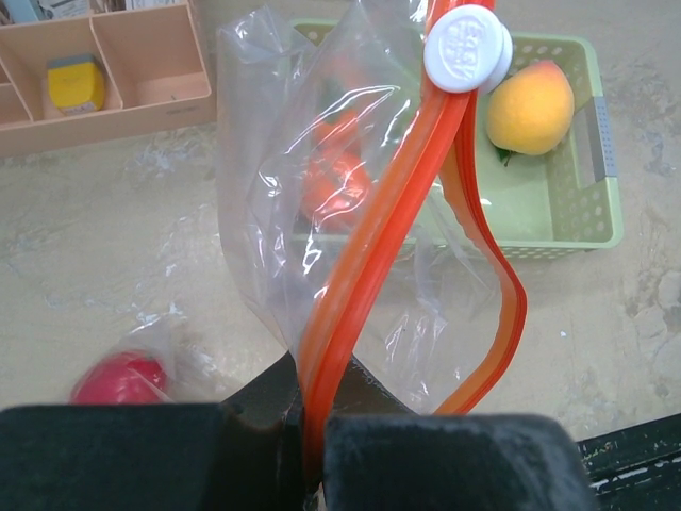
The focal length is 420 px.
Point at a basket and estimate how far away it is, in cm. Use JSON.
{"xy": [551, 207], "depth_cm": 43.0}
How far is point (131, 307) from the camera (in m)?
0.381
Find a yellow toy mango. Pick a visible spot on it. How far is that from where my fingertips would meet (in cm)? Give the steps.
Where the fingertips would meet: at (322, 329), depth: about 14.8 cm
Yellow toy mango: at (530, 111), depth: about 37.5 cm
Forward = object depth - fingertip depth = 37.5 - 14.8 = 22.7 cm
Right of the fingertips: about 17.7 cm
Down from the fingertips: about -16.0 cm
Total distance = sqrt(forward^2 + right^2 + down^2) = sqrt(22.7^2 + 17.7^2 + (-16.0)^2) = 32.9 cm
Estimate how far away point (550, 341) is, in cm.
40.1
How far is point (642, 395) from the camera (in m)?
0.395
